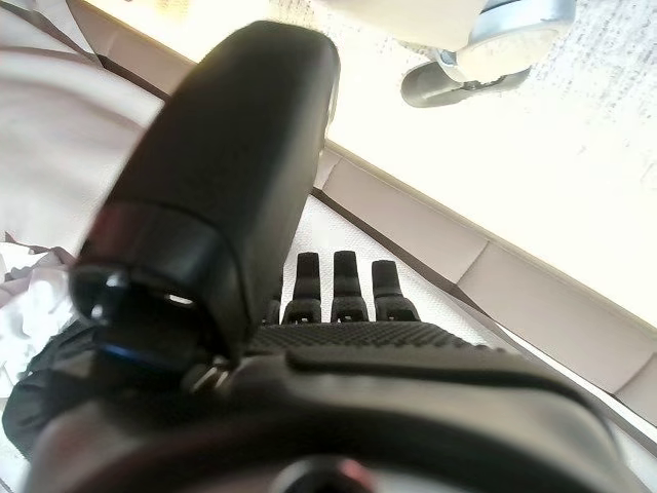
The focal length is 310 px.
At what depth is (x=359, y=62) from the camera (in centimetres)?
65.9

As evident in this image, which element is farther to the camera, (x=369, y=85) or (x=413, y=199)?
(x=369, y=85)

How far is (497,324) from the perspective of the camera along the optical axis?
0.41m

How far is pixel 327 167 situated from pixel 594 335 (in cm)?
44.0

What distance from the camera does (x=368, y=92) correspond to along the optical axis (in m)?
0.67

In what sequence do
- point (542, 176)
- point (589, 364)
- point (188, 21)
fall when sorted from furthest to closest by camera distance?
point (188, 21) → point (542, 176) → point (589, 364)

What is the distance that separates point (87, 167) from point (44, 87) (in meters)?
0.17

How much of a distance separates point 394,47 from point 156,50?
46.3 centimetres

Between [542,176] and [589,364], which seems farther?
[542,176]

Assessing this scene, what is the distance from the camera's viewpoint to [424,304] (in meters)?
0.38

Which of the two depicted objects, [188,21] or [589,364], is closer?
[589,364]

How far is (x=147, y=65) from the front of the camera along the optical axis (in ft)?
1.88

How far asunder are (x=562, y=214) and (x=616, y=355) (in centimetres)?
27.2

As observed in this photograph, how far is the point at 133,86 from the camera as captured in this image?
0.52 m

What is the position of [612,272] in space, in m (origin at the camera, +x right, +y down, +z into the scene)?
(0.572, 0.051, 0.569)

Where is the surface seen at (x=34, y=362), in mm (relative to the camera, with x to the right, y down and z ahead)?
(-304, 133, 351)

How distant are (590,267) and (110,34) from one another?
1011mm

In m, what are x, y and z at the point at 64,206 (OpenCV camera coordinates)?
(-0.320, -0.051, 0.419)

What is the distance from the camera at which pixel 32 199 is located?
429mm

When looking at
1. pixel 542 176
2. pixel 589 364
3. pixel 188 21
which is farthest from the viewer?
pixel 188 21

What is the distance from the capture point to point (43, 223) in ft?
1.39

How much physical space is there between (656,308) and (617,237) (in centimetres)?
15.4

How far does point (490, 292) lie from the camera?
43.5 cm
